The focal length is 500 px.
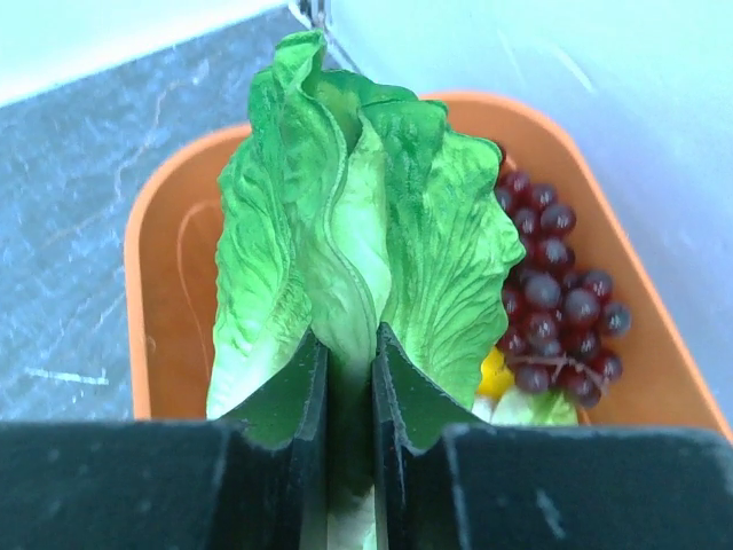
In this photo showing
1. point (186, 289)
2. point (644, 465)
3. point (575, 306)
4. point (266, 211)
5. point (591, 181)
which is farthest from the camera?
point (186, 289)

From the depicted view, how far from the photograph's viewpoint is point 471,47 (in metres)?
0.420

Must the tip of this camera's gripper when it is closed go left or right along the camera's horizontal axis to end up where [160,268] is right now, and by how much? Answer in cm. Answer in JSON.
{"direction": "left", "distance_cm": 11.5}

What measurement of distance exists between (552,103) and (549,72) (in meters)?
0.022

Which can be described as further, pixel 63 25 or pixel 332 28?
pixel 332 28

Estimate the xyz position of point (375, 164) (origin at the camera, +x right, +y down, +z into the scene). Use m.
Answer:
(0.002, -0.029, 0.128)

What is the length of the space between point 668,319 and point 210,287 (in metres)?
0.291

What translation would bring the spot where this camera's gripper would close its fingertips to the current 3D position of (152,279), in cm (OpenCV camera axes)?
(-11.4, -1.5, 12.2)

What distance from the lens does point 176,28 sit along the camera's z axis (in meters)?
0.558

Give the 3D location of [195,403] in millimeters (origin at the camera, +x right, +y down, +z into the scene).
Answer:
(-99, 75, 284)

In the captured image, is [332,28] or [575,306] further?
[332,28]

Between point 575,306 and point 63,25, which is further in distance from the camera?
point 63,25

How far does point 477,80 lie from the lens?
43.4cm

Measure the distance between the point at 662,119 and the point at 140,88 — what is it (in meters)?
0.490

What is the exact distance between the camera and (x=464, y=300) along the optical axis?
0.487 ft

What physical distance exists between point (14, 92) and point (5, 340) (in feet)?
0.917

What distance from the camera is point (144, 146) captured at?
49.4 cm

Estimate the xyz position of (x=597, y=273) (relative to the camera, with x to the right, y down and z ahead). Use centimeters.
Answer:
(13.3, -0.1, 28.7)

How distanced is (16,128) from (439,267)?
53.7 cm

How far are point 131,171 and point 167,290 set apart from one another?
249mm

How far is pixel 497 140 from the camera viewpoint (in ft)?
1.100

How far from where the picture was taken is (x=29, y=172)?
1.553 feet

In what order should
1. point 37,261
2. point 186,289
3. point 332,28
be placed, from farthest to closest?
point 332,28, point 37,261, point 186,289

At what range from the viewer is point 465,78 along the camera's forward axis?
444 millimetres

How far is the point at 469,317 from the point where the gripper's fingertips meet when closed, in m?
0.036

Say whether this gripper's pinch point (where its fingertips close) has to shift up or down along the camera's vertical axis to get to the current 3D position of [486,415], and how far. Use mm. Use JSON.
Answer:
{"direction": "down", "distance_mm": 70}

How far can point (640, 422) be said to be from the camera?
292 millimetres
